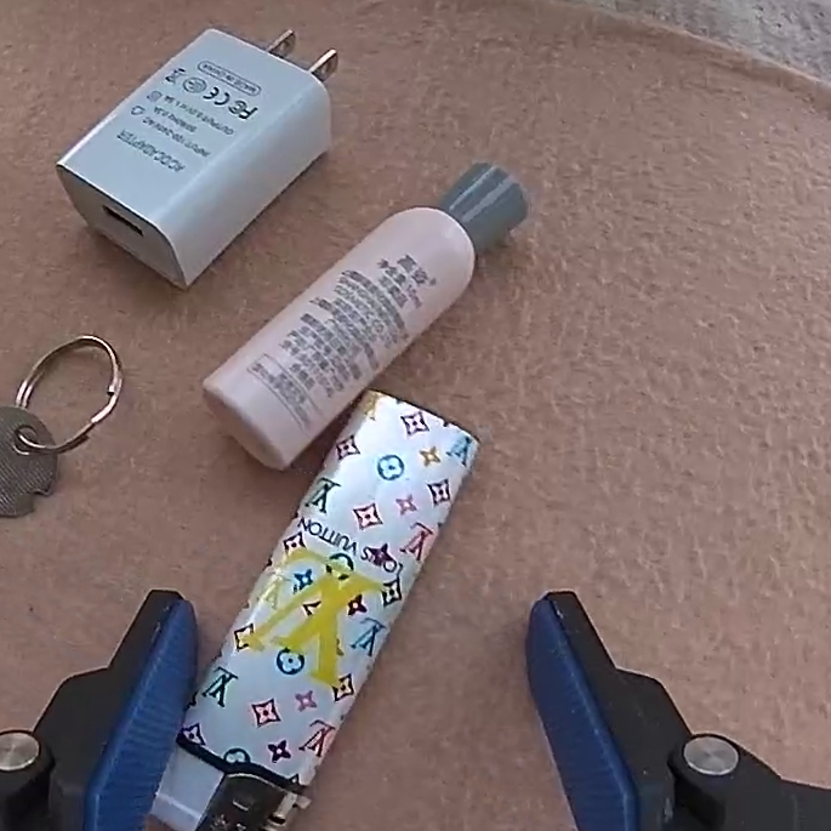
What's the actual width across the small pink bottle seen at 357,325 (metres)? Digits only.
0.019
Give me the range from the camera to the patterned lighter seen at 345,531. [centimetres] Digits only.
11.6
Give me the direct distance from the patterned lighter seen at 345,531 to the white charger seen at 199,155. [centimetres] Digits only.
7.4
